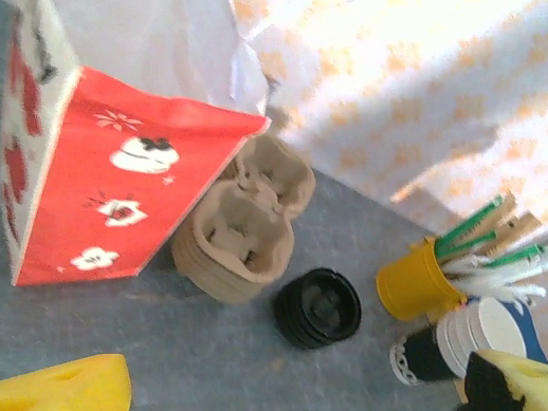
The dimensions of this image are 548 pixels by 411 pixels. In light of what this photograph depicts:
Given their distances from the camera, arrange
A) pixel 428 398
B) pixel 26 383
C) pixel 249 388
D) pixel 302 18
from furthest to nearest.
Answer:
pixel 428 398, pixel 302 18, pixel 249 388, pixel 26 383

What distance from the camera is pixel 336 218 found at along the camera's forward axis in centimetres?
67.8

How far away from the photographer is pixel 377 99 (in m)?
0.633

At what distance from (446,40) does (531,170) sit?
325mm

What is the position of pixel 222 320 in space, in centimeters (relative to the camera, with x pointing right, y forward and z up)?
(-5.8, 46.9, -13.1)

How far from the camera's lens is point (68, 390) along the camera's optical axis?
0.241 ft

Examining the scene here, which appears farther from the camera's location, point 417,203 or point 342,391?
point 417,203

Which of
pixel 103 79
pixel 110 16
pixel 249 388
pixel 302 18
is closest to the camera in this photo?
pixel 103 79

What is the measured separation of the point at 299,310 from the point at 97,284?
0.694 ft

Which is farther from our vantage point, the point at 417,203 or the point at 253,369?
the point at 417,203

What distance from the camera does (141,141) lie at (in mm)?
253

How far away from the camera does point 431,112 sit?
2.112 ft

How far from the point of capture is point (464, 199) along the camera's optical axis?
2.610 feet

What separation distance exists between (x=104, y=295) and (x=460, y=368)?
428 millimetres

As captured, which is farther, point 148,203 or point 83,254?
point 83,254

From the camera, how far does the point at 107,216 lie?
31.5 centimetres

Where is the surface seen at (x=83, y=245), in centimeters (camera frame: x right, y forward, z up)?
(-15.3, 33.8, -3.3)

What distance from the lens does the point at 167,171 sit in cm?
29.0

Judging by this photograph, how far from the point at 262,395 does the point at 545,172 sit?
2.068ft

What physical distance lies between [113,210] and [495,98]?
1.870ft

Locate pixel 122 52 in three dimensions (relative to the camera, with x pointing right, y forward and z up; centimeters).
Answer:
(-14.8, 41.6, 15.0)

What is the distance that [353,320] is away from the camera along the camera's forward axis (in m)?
0.486

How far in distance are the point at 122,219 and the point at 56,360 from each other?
147mm
